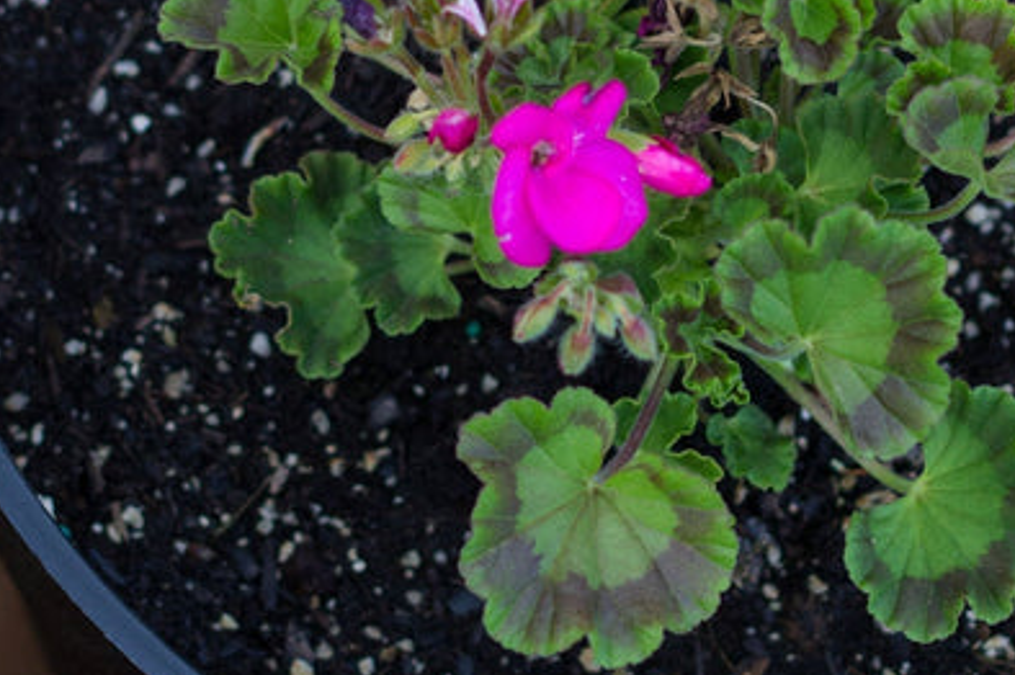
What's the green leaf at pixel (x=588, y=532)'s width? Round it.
0.05 meters

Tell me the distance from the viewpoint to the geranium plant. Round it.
0.73 meters

